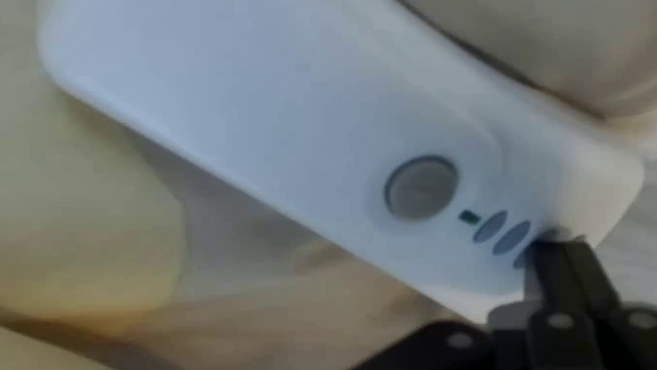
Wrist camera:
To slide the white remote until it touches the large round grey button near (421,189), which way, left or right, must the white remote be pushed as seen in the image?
Right.
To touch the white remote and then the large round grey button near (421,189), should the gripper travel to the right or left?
Right.
